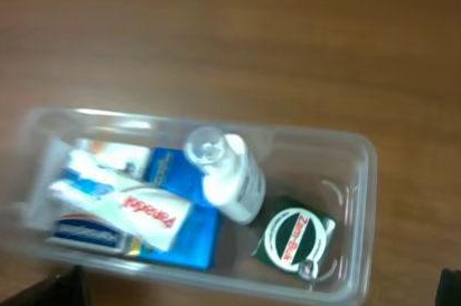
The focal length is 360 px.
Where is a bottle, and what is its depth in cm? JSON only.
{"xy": [216, 151], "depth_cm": 24.8}
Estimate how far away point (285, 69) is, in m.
0.426
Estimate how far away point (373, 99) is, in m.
0.399
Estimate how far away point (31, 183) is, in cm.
41.9
